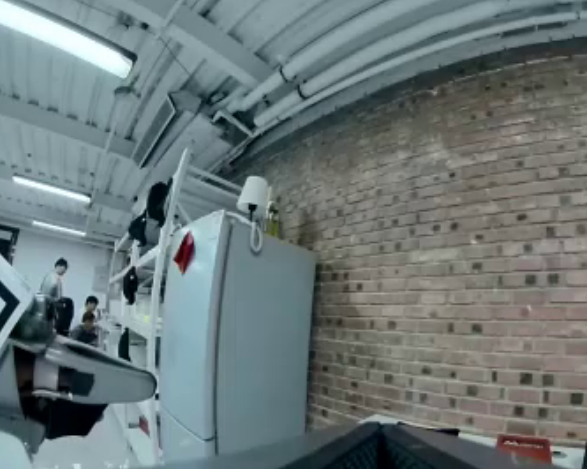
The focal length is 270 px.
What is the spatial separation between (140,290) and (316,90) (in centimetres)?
180.3

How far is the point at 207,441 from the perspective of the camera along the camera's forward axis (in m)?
0.815

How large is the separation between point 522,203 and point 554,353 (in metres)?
0.561

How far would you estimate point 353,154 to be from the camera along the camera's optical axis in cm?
150.4

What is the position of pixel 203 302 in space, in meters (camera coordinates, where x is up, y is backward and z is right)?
(-0.236, -0.988, -0.337)

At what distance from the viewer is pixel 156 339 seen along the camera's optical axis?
128.3 centimetres

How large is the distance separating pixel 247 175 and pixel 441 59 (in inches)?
67.67

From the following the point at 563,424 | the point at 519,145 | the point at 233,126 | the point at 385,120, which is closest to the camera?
the point at 563,424

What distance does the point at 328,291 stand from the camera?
1342mm

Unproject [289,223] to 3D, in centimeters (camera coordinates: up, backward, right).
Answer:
(7.3, -175.8, -2.3)

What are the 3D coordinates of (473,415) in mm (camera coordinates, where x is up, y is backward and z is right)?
(-629, -639, 602)

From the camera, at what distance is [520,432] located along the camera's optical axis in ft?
1.613

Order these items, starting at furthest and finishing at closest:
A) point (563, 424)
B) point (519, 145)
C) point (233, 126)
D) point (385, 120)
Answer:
1. point (233, 126)
2. point (385, 120)
3. point (519, 145)
4. point (563, 424)

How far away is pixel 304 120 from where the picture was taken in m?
2.030

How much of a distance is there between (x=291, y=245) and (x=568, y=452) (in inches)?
53.41

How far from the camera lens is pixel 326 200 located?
1552 mm

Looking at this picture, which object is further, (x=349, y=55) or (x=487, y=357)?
(x=349, y=55)

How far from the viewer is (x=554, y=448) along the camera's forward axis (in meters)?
0.372

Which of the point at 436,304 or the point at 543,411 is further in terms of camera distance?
the point at 436,304

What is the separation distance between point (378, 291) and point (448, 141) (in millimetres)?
763

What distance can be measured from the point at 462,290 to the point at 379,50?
1255 millimetres

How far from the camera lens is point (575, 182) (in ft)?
2.005

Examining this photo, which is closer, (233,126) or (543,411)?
(543,411)
